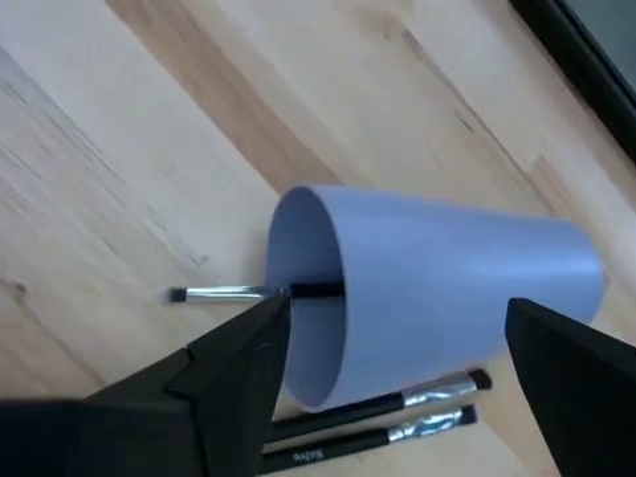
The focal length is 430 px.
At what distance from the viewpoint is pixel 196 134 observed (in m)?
0.191

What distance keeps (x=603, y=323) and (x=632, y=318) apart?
0.029 meters

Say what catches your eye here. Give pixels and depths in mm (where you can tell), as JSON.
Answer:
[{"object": "pale lilac cup", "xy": [445, 298], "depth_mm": 132}, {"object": "thin brush", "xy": [253, 292]}]

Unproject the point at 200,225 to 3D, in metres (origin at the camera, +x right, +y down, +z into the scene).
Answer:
(-0.048, -0.005, 0.183)

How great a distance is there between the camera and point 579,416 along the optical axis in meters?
0.073

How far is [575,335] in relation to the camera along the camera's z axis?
77mm

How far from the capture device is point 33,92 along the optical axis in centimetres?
17.5

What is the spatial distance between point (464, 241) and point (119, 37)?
0.542ft

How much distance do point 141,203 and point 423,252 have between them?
113mm

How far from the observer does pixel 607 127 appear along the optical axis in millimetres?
293

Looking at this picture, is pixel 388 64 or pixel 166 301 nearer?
pixel 166 301

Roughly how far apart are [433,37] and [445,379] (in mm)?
195

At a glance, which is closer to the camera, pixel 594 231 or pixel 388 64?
pixel 388 64

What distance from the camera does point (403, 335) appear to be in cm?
12.6

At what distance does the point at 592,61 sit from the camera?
278 mm

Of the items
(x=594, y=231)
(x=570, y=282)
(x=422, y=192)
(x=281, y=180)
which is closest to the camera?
(x=570, y=282)

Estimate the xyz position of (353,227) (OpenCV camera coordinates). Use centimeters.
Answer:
(1.0, -0.3, 12.5)

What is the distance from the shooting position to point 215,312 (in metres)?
0.177
